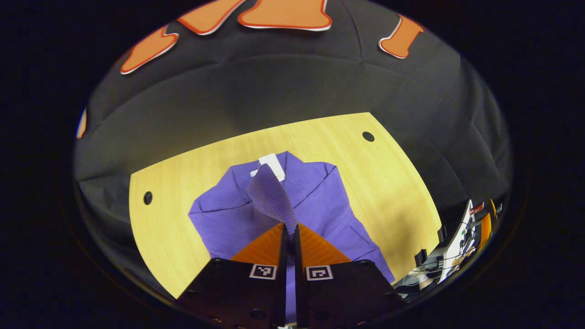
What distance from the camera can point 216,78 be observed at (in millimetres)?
232

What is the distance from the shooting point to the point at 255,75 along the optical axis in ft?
0.858

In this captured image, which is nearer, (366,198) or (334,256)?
(334,256)

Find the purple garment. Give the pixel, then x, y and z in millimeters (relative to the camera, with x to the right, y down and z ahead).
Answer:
(315, 201), at (66, 108, 405)

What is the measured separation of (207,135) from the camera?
1.423 feet

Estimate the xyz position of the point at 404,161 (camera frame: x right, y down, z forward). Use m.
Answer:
(0.475, -0.031, 0.490)

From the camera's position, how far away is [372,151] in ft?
1.675

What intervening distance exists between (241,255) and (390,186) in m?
0.531

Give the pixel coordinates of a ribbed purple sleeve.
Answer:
(273, 196)

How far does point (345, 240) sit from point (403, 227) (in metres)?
0.242

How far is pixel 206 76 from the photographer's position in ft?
0.695

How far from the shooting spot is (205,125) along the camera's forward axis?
380 mm

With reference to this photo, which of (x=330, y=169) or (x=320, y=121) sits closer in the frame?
(x=330, y=169)

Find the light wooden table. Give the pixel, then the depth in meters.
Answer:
(183,183), 0.412 meters

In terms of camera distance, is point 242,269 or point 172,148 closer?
point 242,269

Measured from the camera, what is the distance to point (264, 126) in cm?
50.2

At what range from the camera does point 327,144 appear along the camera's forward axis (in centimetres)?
52.0

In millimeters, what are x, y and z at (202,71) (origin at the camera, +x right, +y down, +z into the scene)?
(-186, -226, 193)

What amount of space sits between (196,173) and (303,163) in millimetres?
377

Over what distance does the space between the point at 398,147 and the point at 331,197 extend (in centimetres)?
42.9
